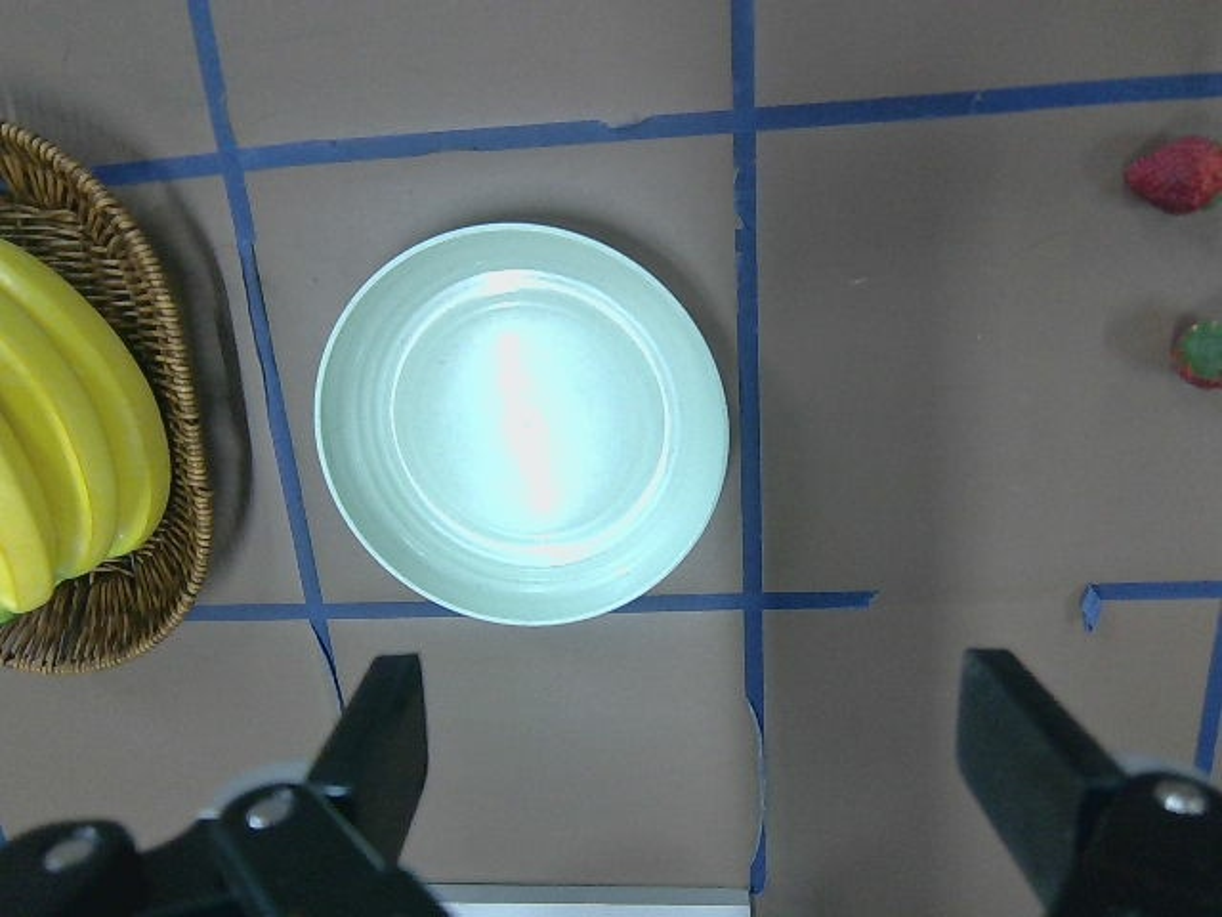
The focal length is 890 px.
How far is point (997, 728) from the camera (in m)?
0.130
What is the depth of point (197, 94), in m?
0.407
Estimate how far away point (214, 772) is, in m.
0.531
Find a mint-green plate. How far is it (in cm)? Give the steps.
Pixel: (520, 423)
Edges: (314, 425), (728, 425)
Size in the image = 728 - 314 = 414 px
True size: about 19.7 cm
Depth = focal length * true size / size in the image = 890 * 19.7 / 414 = 42.4 cm
